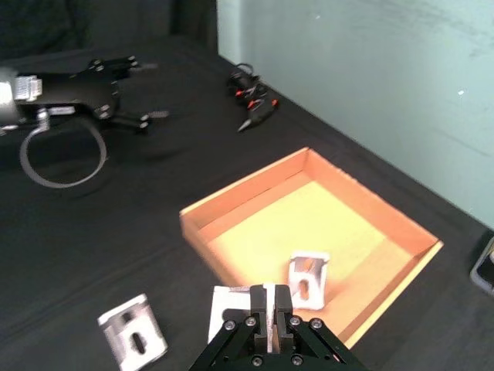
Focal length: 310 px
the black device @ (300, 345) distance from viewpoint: 113 millimetres
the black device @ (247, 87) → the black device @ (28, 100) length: 336 millimetres
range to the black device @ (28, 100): 308 millimetres
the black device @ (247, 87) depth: 542 millimetres
